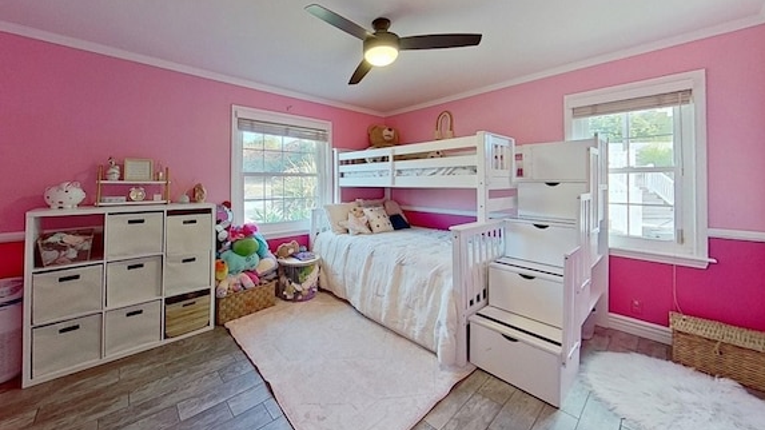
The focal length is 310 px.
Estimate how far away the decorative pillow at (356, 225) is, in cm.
358.8
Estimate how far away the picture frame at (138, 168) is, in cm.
260.1
